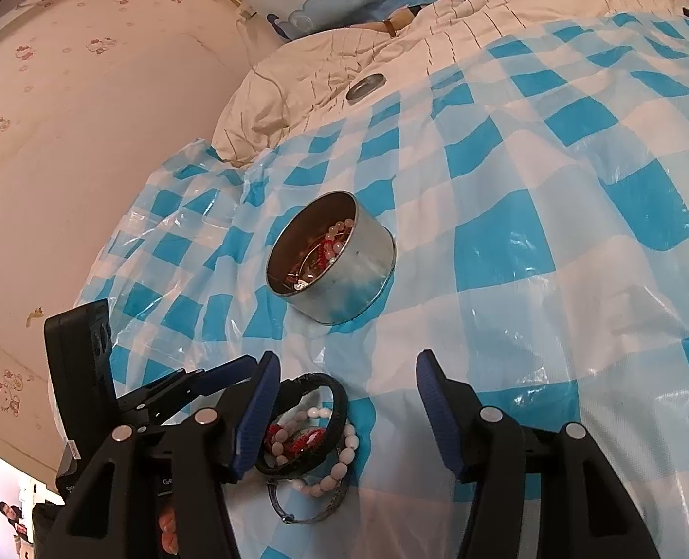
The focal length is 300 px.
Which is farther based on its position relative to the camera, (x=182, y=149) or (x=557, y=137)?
(x=182, y=149)

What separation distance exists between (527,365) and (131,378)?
46.4 centimetres

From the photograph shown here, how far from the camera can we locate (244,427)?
0.238 feet

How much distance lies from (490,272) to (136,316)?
18.84 inches

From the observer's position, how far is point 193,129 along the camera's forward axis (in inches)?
34.42

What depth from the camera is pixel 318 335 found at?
9.06 inches

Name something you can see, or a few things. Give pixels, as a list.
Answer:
- black bangle (335, 420)
- thin metal bangle (298, 517)
- wall (55, 129)

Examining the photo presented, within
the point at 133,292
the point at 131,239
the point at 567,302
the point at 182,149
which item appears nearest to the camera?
the point at 567,302

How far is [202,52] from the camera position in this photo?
0.885 m

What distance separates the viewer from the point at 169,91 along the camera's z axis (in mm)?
796

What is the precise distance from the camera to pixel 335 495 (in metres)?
0.129

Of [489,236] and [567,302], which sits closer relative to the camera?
[567,302]

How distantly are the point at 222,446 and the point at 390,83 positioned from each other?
2.047ft

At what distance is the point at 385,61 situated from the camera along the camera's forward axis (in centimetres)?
59.5

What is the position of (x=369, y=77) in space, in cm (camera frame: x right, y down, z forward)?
(5.6, -46.9, 57.9)

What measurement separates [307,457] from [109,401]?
116 millimetres

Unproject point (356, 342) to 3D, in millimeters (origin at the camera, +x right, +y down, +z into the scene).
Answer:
(8, 42, 197)

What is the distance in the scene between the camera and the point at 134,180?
0.724 metres
